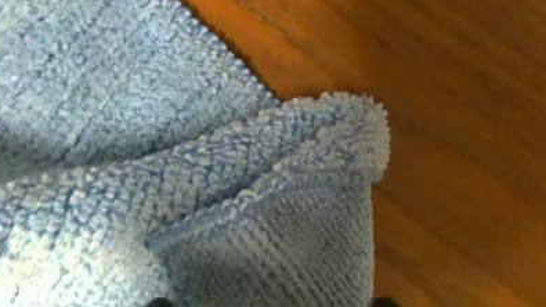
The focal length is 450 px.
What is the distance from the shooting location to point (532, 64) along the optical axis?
0.14 m

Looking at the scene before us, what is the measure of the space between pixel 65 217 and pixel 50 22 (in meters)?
0.05

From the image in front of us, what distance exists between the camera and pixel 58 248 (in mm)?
92

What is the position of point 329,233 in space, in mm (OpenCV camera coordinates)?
(13, 19, 105)

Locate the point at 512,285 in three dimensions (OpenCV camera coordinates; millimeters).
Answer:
(75, 41, 140)

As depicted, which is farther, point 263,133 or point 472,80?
point 472,80

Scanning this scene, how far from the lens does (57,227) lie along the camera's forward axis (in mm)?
91

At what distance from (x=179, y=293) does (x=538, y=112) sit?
0.12 m

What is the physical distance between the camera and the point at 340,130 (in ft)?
0.34

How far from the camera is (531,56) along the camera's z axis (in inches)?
5.54

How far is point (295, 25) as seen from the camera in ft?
0.40

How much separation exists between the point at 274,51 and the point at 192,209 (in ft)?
0.16

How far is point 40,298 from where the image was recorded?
0.321 feet

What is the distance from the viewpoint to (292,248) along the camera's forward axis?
0.335 feet

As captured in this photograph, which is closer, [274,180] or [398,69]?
[274,180]

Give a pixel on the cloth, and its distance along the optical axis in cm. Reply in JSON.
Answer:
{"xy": [284, 170], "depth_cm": 10.2}

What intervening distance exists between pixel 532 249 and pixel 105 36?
0.460 feet
